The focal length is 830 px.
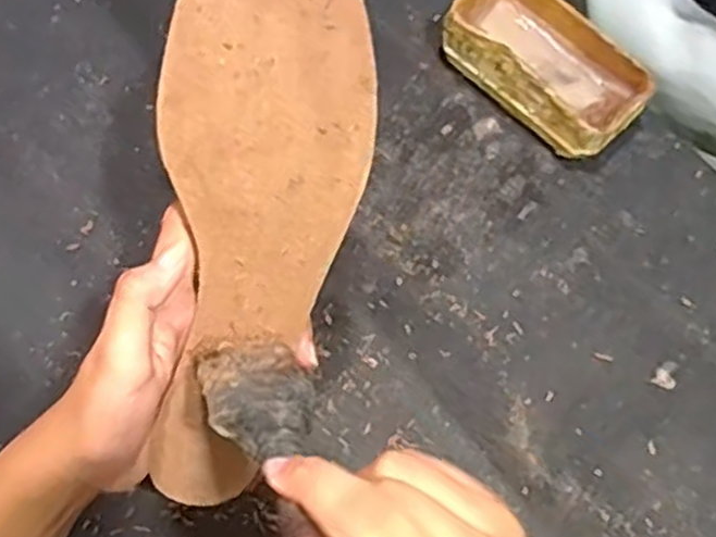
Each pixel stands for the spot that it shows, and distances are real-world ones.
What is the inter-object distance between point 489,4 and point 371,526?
421 millimetres

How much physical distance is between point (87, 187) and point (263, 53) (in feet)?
0.747

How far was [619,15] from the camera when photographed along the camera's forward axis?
2.337 feet

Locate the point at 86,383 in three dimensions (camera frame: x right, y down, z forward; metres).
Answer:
(-0.107, 0.045, 0.318)

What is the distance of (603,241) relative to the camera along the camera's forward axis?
0.528 metres

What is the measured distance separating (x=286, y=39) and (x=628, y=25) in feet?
1.553

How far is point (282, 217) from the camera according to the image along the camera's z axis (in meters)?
0.339

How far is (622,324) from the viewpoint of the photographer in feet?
1.702

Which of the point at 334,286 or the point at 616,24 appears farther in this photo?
the point at 616,24

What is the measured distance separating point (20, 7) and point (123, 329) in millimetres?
336

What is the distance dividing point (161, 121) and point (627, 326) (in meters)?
0.324

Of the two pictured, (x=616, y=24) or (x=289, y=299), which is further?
(x=616, y=24)

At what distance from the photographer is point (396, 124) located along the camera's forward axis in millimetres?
560

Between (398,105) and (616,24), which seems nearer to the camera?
(398,105)

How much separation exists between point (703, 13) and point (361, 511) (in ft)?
1.885

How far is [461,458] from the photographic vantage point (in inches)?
18.40

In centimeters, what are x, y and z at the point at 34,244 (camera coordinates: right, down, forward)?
(-19.7, -1.5, 49.1)

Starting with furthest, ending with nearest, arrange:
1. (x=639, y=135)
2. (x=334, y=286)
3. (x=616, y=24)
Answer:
(x=616, y=24) → (x=639, y=135) → (x=334, y=286)

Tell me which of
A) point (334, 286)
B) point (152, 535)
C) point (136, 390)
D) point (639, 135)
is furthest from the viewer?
point (639, 135)

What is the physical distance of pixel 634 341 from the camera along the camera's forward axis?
516 millimetres

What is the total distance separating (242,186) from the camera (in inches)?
13.08

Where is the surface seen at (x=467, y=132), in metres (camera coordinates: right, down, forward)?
(0.071, -0.089, 0.552)

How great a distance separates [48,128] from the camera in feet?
1.688
